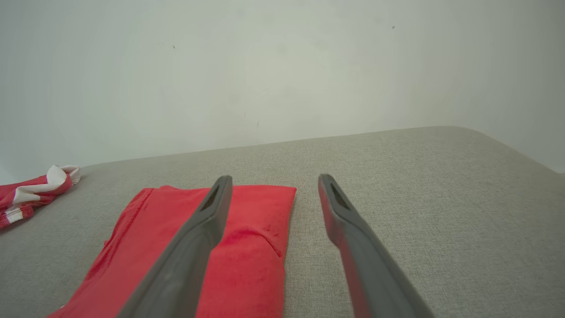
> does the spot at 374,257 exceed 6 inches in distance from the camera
no
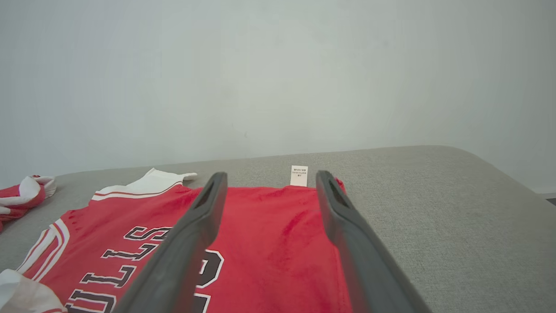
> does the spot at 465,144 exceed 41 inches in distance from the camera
no
